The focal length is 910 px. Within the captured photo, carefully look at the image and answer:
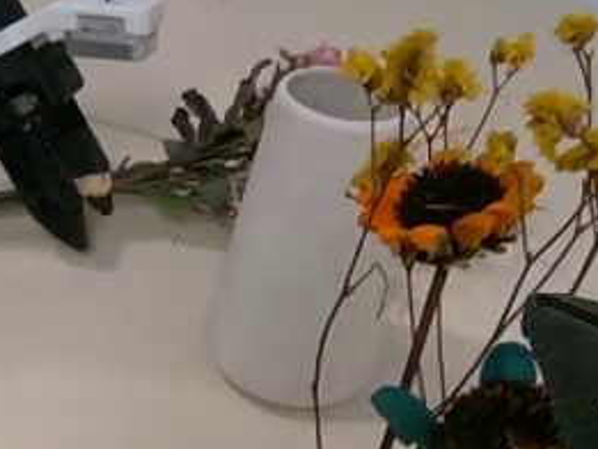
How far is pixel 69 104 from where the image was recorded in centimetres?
45.2

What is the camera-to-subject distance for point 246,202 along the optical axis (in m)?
0.386

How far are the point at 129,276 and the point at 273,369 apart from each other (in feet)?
0.359

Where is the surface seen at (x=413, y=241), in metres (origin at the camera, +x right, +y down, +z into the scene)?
(0.024, 0.004, 0.198)

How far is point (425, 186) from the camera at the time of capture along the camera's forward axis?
20.6cm

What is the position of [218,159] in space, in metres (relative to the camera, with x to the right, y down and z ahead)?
(-0.044, -0.035, 0.488)

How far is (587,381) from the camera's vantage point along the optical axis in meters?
0.095

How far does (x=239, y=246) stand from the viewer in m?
0.390

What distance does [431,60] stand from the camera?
18.2cm

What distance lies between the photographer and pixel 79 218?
459 millimetres

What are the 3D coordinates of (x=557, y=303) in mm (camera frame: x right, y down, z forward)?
(27, 9, 102)

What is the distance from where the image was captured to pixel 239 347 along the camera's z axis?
0.398 m

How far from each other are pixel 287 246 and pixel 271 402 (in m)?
0.076

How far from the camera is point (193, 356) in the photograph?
0.422m

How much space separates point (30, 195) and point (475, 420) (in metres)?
0.318

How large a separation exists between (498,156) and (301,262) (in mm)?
176
